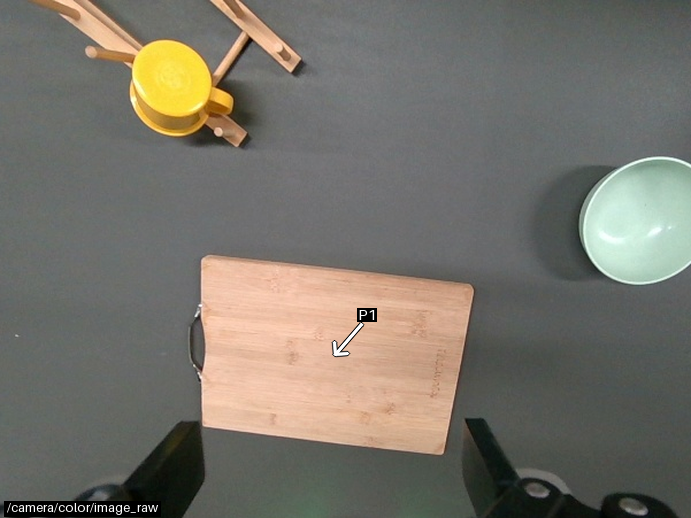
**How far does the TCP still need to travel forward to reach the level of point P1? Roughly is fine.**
0.39m

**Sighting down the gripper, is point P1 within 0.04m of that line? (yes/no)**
no

